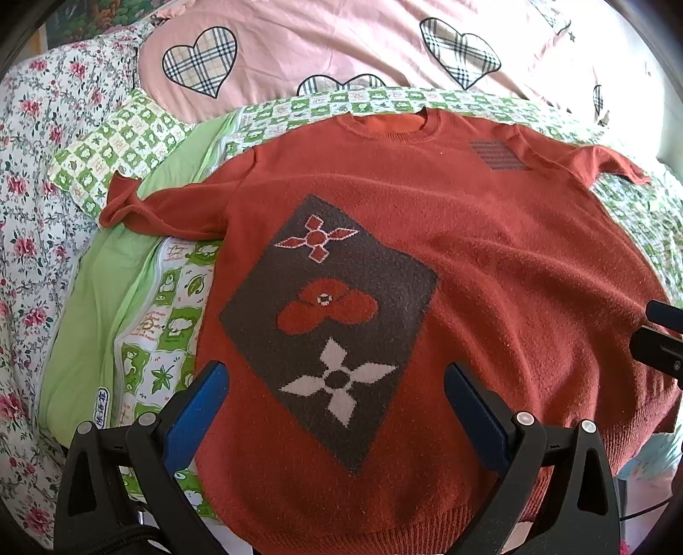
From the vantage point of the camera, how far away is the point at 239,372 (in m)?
0.165

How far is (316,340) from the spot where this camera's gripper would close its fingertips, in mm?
45

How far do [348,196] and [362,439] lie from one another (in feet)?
0.720

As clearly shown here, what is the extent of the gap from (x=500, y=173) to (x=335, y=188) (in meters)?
0.227

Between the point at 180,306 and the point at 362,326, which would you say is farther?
the point at 180,306

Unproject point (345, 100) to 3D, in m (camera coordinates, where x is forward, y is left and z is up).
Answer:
(0.433, -0.019, 0.372)

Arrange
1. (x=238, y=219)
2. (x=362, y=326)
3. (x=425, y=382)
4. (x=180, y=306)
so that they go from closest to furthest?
(x=425, y=382) → (x=362, y=326) → (x=180, y=306) → (x=238, y=219)

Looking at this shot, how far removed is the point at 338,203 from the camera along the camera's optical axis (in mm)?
254

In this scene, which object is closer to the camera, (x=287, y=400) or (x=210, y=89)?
(x=287, y=400)

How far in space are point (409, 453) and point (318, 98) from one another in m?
0.588

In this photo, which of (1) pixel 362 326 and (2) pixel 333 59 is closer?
(1) pixel 362 326

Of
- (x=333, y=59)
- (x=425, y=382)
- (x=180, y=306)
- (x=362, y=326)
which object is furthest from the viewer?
(x=333, y=59)

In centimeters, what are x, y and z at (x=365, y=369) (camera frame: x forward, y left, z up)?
(15.7, -1.8, -5.1)

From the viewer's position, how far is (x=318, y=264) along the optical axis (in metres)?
0.215

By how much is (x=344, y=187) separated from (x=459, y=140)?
0.232m

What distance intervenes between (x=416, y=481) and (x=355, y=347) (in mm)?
93

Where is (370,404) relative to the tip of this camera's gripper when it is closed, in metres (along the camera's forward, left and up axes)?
(0.012, -0.020, -0.034)

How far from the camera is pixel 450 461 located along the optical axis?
11.2cm

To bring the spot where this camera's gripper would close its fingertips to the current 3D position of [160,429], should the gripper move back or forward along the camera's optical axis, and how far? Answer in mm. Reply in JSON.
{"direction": "back", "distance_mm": 71}

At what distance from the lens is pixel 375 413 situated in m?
0.139

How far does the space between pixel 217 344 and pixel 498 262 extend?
23.5cm

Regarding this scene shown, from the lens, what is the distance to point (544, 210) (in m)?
0.230

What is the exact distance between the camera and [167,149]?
18.03 inches

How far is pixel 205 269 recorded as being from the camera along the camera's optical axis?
0.798 feet

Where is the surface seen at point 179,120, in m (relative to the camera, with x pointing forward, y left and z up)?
(0.489, 0.401, 0.428)

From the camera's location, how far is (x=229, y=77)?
423 mm

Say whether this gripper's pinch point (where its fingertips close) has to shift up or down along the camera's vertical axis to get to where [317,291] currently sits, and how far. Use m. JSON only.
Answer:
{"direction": "up", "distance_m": 0.031}
